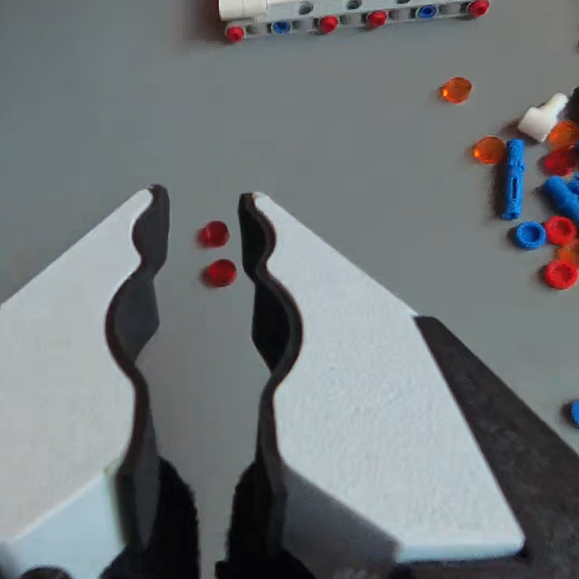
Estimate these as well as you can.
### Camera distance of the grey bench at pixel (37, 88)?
About 21.0cm

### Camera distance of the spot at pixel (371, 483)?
About 7.3cm

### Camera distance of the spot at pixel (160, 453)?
About 16.4cm

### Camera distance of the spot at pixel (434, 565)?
About 6.6cm

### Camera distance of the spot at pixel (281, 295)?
About 10.0cm

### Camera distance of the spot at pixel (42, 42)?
About 21.7cm

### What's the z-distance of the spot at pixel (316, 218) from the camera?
About 18.6cm

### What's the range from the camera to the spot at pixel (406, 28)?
About 20.8cm

